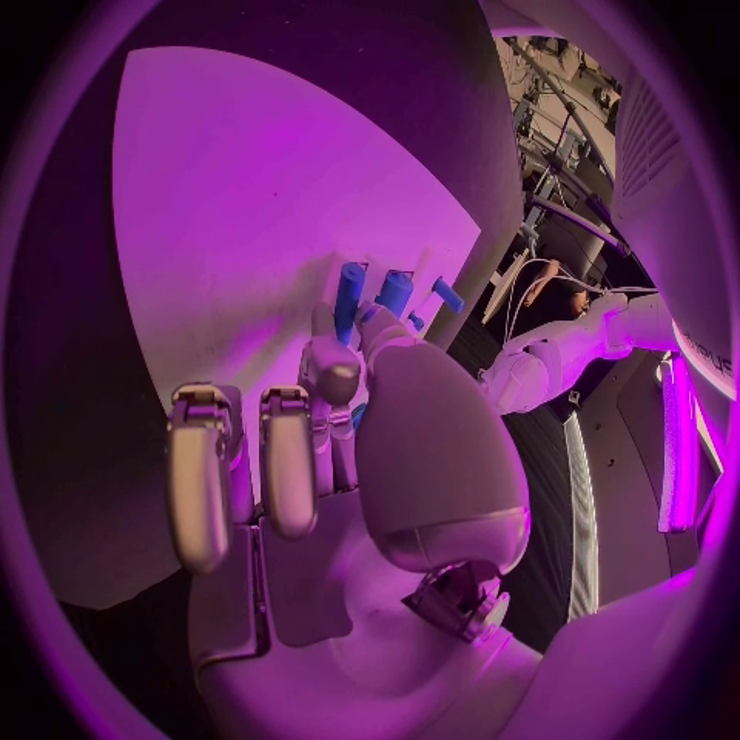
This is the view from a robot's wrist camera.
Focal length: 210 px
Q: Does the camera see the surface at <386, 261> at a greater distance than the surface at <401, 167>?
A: Yes.
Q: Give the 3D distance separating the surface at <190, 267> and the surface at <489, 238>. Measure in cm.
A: 45.5cm.
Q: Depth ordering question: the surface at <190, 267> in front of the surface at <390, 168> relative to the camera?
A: Yes.
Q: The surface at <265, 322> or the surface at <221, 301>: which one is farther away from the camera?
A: The surface at <265, 322>.
